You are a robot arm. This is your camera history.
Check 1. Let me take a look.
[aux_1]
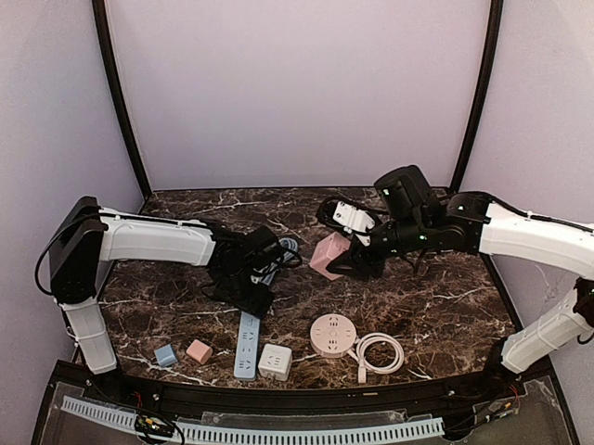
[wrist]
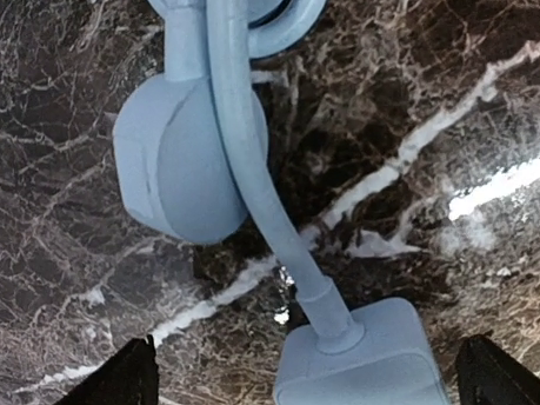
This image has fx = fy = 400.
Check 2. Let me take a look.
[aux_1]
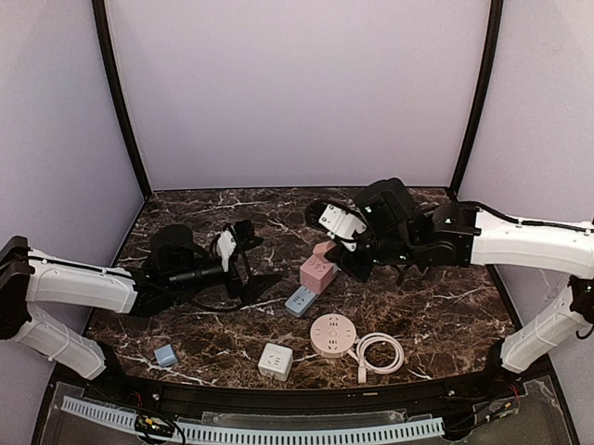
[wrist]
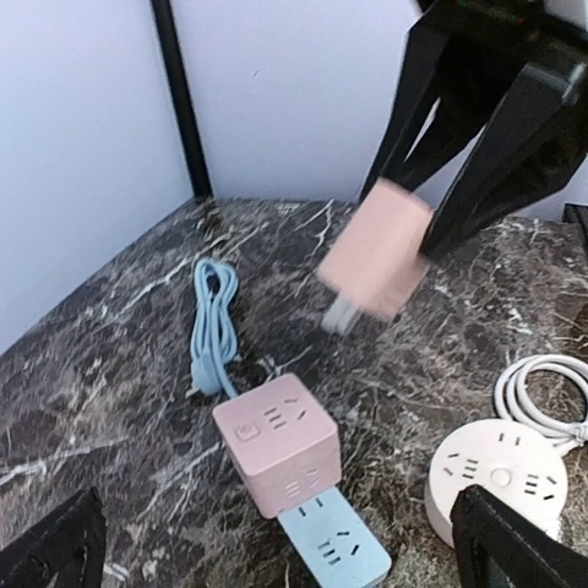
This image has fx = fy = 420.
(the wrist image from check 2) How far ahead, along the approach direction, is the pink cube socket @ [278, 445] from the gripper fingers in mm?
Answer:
around 110 mm
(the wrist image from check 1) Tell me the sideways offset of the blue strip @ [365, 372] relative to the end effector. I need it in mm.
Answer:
13 mm right
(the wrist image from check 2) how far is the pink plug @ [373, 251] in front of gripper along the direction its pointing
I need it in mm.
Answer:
around 74 mm
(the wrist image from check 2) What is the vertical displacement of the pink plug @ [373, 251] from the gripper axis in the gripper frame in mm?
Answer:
43 mm up
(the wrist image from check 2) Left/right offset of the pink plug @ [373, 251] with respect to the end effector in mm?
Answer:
31 mm right
